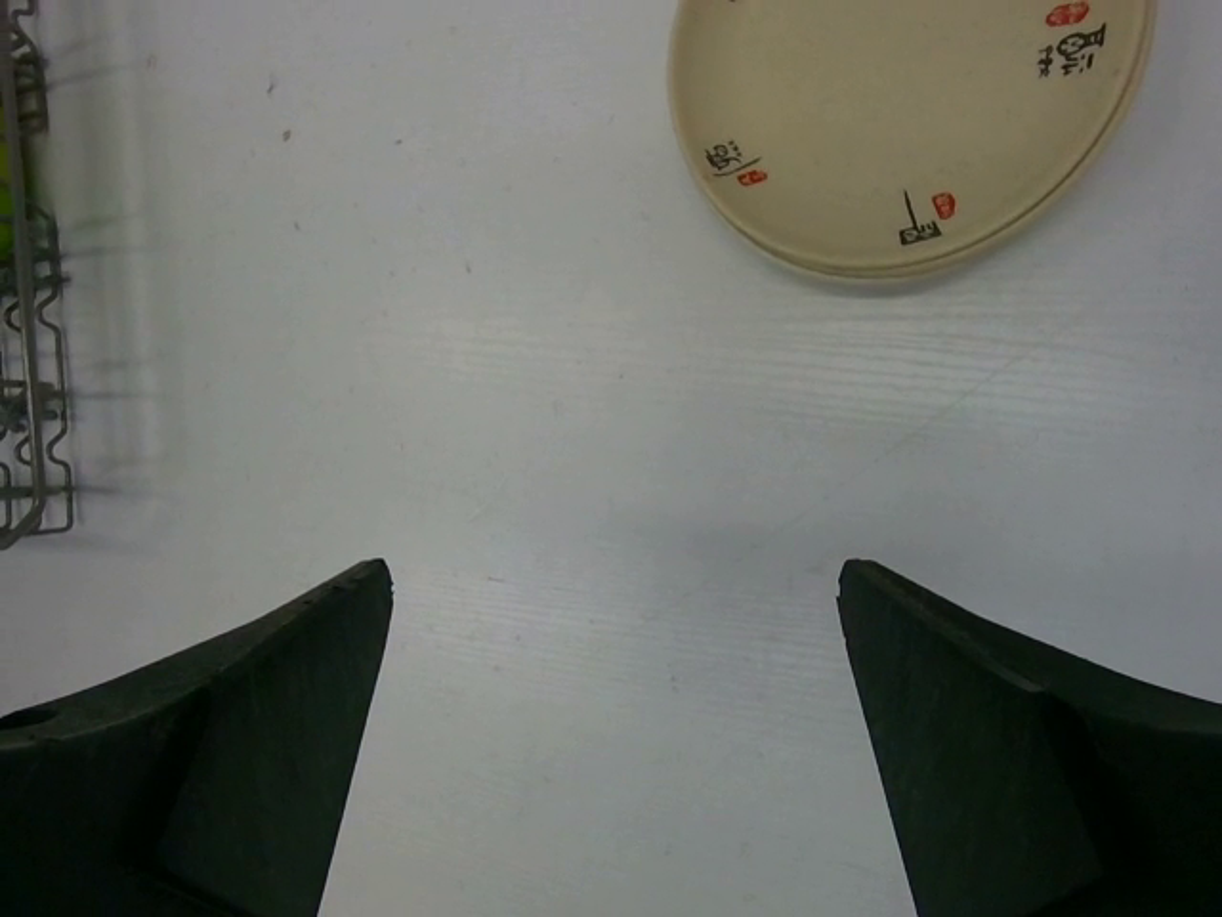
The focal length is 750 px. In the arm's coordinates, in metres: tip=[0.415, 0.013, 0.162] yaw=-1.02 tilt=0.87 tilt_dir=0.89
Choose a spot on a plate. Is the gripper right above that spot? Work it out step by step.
Plate: at (871, 138)
Going straight down, the gripper lands at: (766, 507)
Error right in the picture: about 0.042 m
Error up in the picture: about 0.140 m
Picture right, in the arm's axes = (cos(yaw), sin(yaw)) = (cos(-1.02), sin(-1.02)) = (0.523, -0.852)
Picture up, in the arm's axes = (-sin(yaw), cos(yaw)) = (0.852, 0.523)
Move = error right * picture right + error up * picture up = 0.042 * (0.523, -0.852) + 0.140 * (0.852, 0.523) = (0.141, 0.037) m
Goal = tip + move = (0.415, 0.013) + (0.141, 0.037) = (0.556, 0.050) m
Length of the move = sqrt(0.141^2 + 0.037^2) = 0.146 m
Lined up (within 0.02 m)? 0.146 >= 0.02, so no
